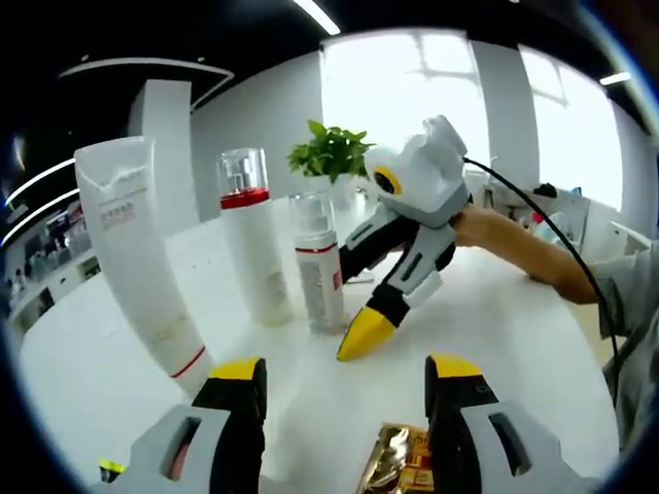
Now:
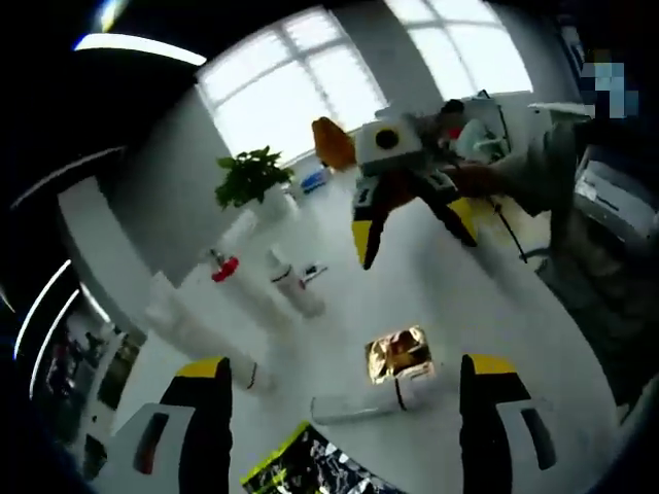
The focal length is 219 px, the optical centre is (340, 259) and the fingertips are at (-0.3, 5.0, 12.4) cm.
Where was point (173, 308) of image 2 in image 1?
[122, 190]
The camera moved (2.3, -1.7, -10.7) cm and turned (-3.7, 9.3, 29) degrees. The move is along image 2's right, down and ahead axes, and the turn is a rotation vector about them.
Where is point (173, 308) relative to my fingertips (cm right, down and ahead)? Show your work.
Match in image 1: (122, 190)
Lens distortion: too large to triangulate
Depth ≈ 16.1 cm
Right of the camera ≈ -16.0 cm
Down from the camera ≈ 4.6 cm
Offset = (right, down, depth) − fingertips = (-16.0, 4.6, 16.1) − (-0.3, 5.0, 12.4) = (-15.7, -0.4, 3.7) cm
Between the fingers? no
